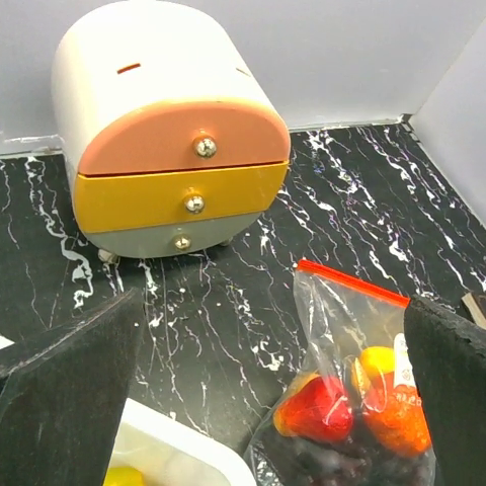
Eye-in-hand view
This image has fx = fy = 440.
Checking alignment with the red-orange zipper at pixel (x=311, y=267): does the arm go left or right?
right

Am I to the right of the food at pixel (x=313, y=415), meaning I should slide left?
no

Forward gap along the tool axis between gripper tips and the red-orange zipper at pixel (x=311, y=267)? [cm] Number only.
17.5

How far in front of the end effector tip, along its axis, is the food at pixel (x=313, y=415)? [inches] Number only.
2.2

